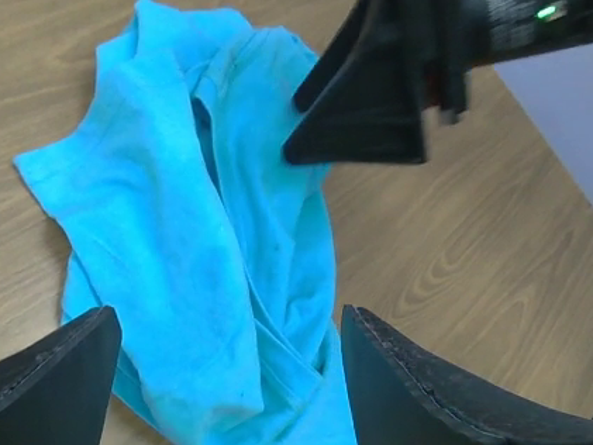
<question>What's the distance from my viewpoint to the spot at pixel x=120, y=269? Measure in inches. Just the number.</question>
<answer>11.8</answer>
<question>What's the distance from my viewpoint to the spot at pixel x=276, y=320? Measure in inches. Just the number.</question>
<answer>13.2</answer>
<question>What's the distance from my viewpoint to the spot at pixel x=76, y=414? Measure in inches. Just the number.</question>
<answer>4.3</answer>
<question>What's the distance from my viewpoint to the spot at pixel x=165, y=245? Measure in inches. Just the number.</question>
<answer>11.9</answer>
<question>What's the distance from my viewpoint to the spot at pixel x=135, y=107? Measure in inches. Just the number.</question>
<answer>12.1</answer>
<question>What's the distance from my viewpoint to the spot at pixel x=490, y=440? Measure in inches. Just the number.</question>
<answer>2.4</answer>
